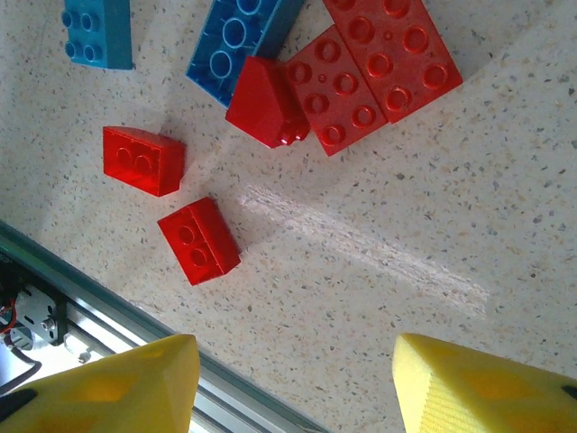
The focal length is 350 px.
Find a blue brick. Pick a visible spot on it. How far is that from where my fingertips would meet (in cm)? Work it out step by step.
Where the fingertips would meet: at (295, 351), depth ≈ 9.3 cm
Blue brick: at (241, 29), depth ≈ 17.1 cm
Ahead = object depth − fingertip depth = 17.1 − 9.3 = 7.8 cm
Right of the fingertips ≈ -2.5 cm
Down from the fingertips ≈ -12.8 cm
Straight-line distance = √(ahead² + right² + down²) = √(7.8² + (-2.5)² + (-12.8)²) = 15.2 cm
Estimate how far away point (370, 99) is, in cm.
15.0
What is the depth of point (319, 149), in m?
0.19
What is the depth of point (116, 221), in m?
0.28
